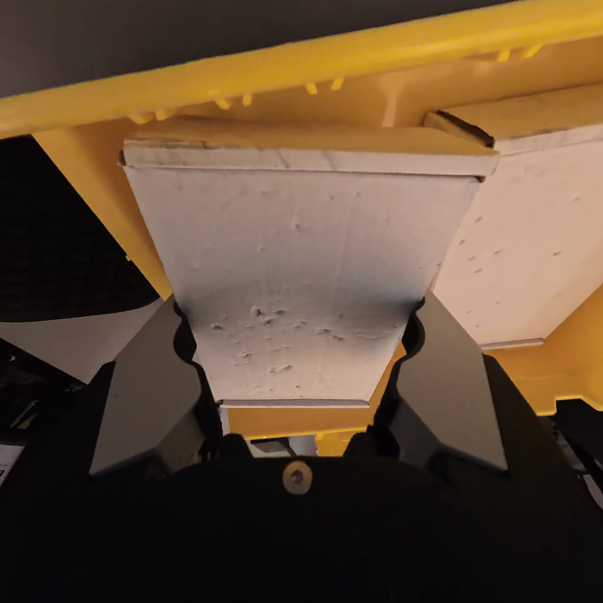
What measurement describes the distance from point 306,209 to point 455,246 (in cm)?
9.0

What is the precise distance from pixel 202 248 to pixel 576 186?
0.156 metres

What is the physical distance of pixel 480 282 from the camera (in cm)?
15.0

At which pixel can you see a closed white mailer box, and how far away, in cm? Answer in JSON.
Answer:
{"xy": [300, 248], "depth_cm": 9.1}

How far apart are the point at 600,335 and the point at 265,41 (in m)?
0.265

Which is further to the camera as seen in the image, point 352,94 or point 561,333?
point 561,333

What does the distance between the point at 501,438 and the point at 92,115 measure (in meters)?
0.110

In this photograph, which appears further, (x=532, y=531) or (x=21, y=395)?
(x=21, y=395)

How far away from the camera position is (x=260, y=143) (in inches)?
2.83

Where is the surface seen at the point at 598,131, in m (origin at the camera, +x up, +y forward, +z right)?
(0.061, 0.091, 0.107)

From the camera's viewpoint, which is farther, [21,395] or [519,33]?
[21,395]

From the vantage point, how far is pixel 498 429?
6.2cm

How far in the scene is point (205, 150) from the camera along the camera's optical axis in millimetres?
68

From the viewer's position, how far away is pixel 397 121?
13.1cm

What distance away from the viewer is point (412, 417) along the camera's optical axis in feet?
0.214

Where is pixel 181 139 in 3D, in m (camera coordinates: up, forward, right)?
(0.044, 0.069, -0.033)

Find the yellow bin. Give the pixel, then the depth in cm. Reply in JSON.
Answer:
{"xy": [261, 75], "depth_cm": 4.2}

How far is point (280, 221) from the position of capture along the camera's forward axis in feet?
0.277

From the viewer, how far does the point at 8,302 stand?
19.5 centimetres
